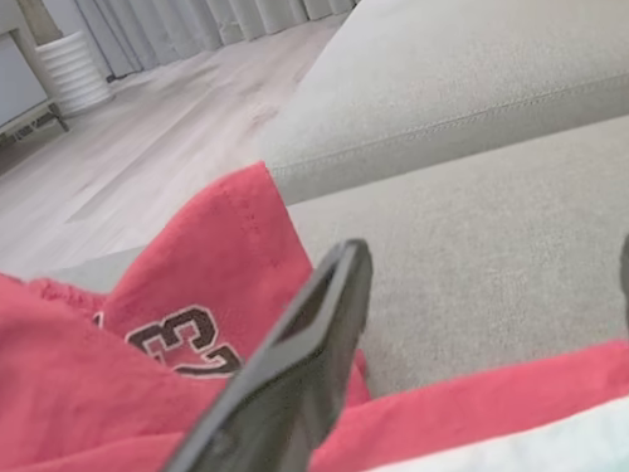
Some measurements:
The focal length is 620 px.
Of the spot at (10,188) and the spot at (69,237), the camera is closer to the spot at (69,237).
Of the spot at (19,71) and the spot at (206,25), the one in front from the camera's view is the spot at (19,71).
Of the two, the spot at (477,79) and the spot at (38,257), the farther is the spot at (38,257).
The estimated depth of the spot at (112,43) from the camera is 4.2 m.
